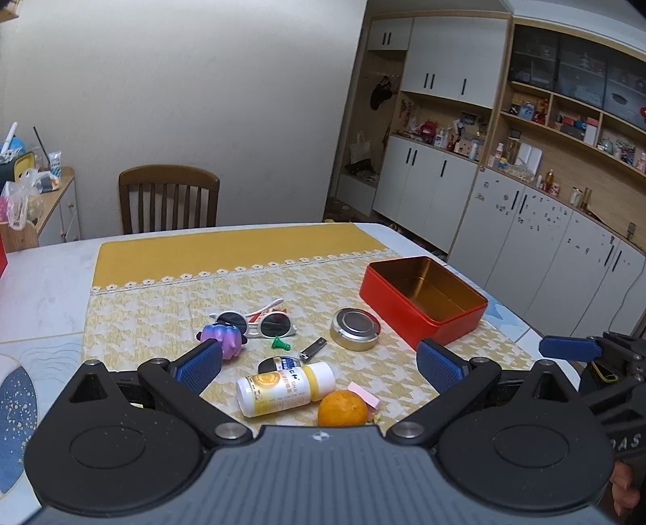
What's the camera depth reading for the point at [444, 100] (feet)?
Answer: 7.2 ft
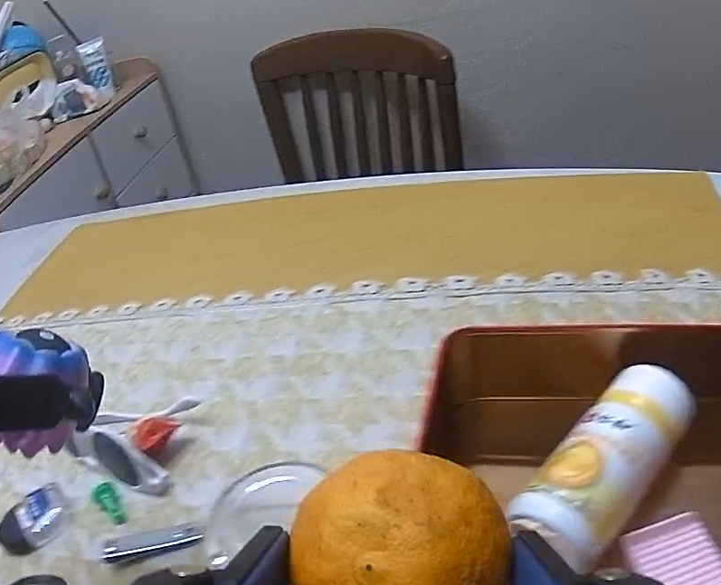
What's the camera depth reading for the point at [88, 17] (feet)?
Answer: 4.1 ft
